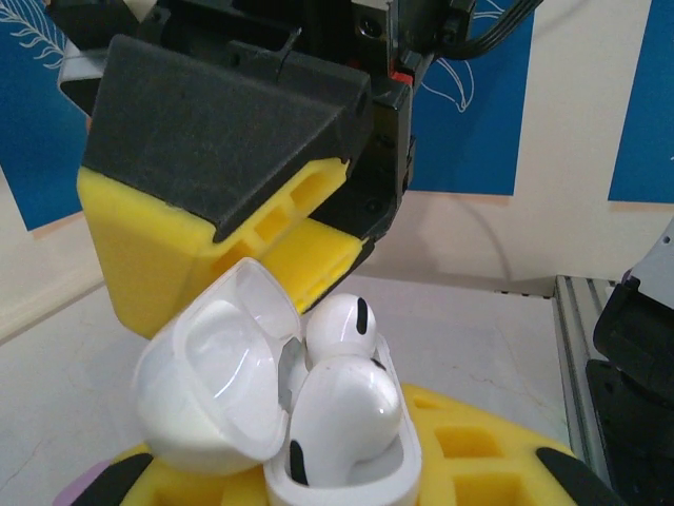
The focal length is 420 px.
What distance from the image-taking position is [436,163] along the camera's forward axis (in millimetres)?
645

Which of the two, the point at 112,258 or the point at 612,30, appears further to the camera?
the point at 612,30

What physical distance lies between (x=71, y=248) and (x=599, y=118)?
2.673ft

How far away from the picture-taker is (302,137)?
3.21 inches

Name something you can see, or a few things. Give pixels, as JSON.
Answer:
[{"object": "white charging case", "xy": [342, 494]}]

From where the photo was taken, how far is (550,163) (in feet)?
1.925

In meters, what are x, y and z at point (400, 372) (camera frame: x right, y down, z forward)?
(0.072, 0.137, 0.472)

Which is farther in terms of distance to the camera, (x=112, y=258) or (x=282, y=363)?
(x=112, y=258)

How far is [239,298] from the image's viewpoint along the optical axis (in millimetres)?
71

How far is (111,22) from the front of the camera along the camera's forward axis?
138mm

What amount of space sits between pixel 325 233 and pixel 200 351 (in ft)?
0.332

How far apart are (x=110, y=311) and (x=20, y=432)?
0.231 m

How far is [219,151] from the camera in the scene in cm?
8.3

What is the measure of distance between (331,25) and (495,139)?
558 mm

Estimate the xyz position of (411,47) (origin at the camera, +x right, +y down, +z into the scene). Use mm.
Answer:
(21, -58, 118)

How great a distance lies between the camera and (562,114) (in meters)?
0.556

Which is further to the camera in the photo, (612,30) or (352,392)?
(612,30)

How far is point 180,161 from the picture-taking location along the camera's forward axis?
0.084 m
